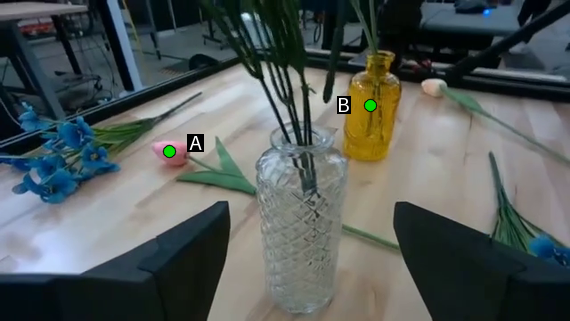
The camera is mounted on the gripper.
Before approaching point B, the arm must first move 8.8 cm right and 0.3 cm up.
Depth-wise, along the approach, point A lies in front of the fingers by 24.5 cm.
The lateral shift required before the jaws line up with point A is 15.8 cm left.
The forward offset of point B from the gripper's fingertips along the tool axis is 24.9 cm.
